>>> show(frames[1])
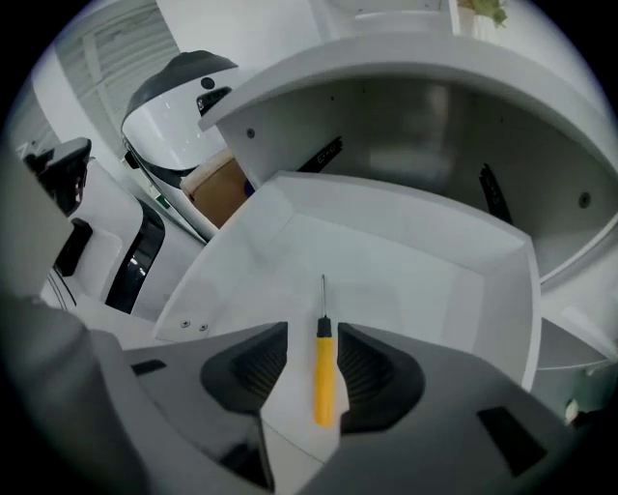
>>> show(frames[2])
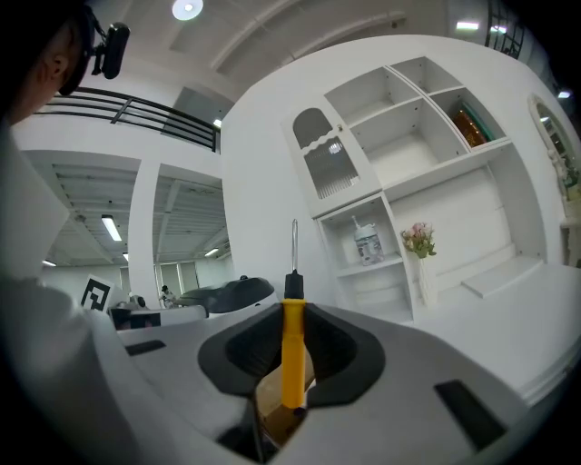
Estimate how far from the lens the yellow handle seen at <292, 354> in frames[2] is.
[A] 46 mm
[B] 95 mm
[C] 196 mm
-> [B] 95 mm
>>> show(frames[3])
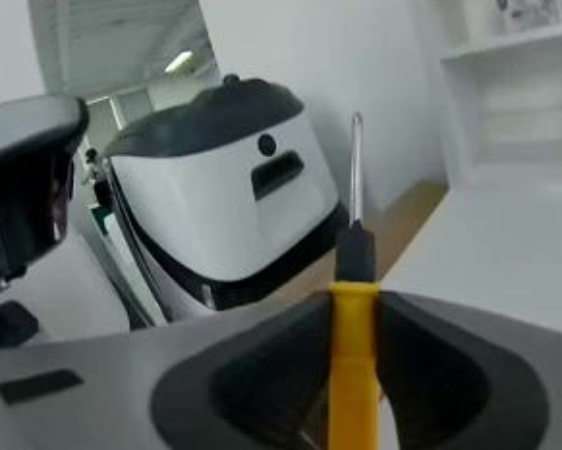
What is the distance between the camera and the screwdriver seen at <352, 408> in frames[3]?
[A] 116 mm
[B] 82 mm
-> [A] 116 mm
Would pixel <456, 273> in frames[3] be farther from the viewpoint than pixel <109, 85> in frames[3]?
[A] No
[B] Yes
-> [A] No
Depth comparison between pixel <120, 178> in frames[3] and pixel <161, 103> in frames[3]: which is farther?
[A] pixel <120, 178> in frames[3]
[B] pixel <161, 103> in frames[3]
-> [B] pixel <161, 103> in frames[3]
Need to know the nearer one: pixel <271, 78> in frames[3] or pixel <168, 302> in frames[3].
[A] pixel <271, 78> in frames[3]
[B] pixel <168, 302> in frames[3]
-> [B] pixel <168, 302> in frames[3]
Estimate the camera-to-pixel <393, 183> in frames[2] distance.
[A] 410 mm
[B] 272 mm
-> [A] 410 mm
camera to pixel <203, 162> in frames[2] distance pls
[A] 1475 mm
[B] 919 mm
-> [A] 1475 mm
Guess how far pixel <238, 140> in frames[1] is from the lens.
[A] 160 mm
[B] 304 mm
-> [A] 160 mm
